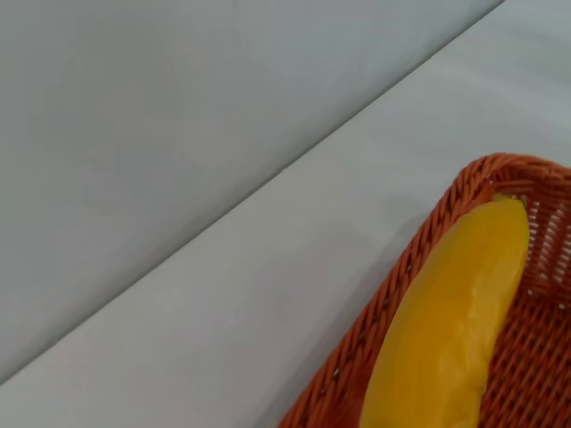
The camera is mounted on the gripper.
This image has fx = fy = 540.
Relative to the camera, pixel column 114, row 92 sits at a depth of 35cm.
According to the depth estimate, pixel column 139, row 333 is 40cm from the camera.
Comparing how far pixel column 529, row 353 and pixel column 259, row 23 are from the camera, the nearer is pixel column 529, row 353.
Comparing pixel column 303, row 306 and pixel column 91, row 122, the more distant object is pixel column 303, row 306.
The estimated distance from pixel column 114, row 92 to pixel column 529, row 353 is 32cm.
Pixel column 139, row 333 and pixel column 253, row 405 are 10cm apart.
